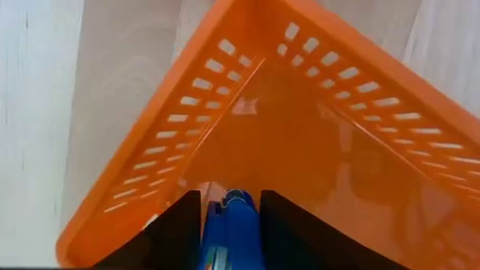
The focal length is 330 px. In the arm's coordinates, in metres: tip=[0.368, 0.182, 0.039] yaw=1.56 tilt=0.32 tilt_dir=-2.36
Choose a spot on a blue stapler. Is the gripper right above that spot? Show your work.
Blue stapler: at (231, 256)
Where the gripper would land: (229, 205)
Gap right in the picture ≈ 0.003 m
Gap up in the picture ≈ -0.010 m
Picture right, in the arm's axes = (cos(yaw), sin(yaw)) = (cos(1.56), sin(1.56)) = (0.011, 1.000)
Picture up, in the arm's axes = (-sin(yaw), cos(yaw)) = (-1.000, 0.011)
Move = gap right × picture right + gap up × picture up = 0.003 × (0.011, 1.000) + (-0.010) × (-1.000, 0.011) = (0.010, 0.003) m
Goal = tip + move = (0.368, 0.182) + (0.010, 0.003) = (0.378, 0.185) m
Length of the move = √(0.010² + 0.003²) = 0.010 m
Lined up (within 0.02 m)? 0.010 < 0.02, so yes
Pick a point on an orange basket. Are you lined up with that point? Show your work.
Orange basket: at (327, 145)
Where the gripper would land: (229, 205)
Gap right in the picture ≈ 0.036 m
Gap up in the picture ≈ 0.015 m
Picture right, in the arm's axes = (cos(yaw), sin(yaw)) = (cos(1.56), sin(1.56)) = (0.011, 1.000)
Picture up, in the arm's axes = (-sin(yaw), cos(yaw)) = (-1.000, 0.011)
Move = gap right × picture right + gap up × picture up = 0.036 × (0.011, 1.000) + 0.015 × (-1.000, 0.011) = (-0.015, 0.036) m
Goal = tip + move = (0.368, 0.182) + (-0.015, 0.036) = (0.353, 0.218) m
Length of the move = √((-0.015)² + 0.036²) = 0.039 m
Lined up (within 0.02 m)? 0.039 ≥ 0.02, so no
